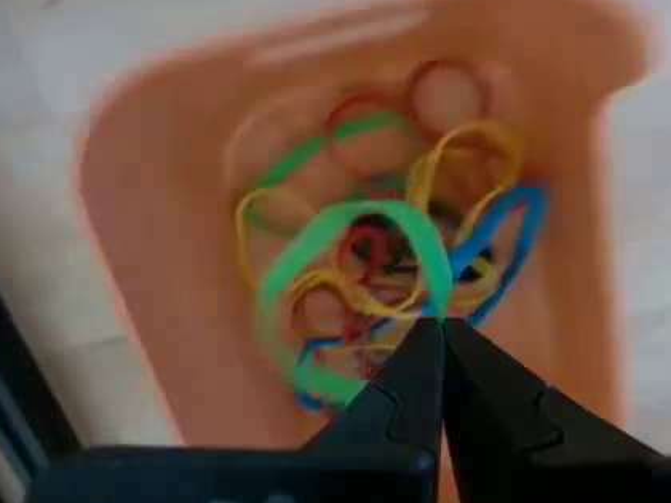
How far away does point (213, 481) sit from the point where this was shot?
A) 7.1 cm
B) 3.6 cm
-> B
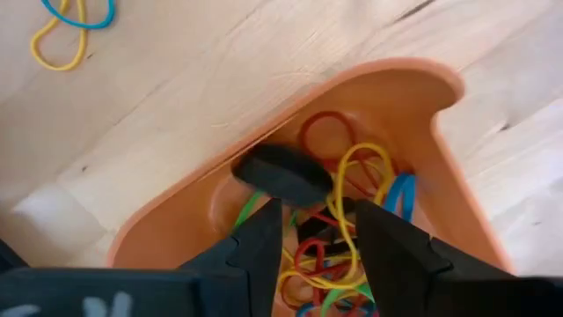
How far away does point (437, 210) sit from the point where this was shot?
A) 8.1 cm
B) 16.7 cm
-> B
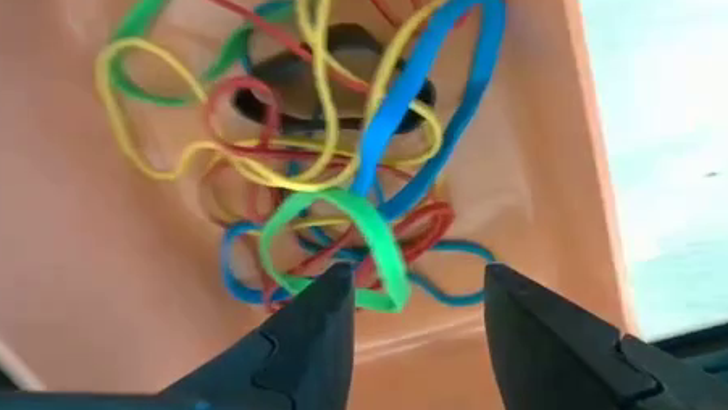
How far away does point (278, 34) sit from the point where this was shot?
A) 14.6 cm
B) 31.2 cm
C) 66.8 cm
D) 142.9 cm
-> A
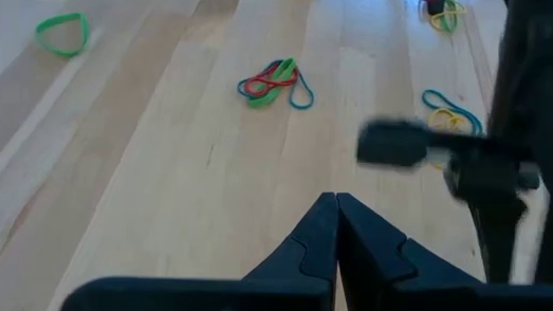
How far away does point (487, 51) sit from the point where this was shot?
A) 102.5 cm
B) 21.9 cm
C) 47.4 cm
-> C
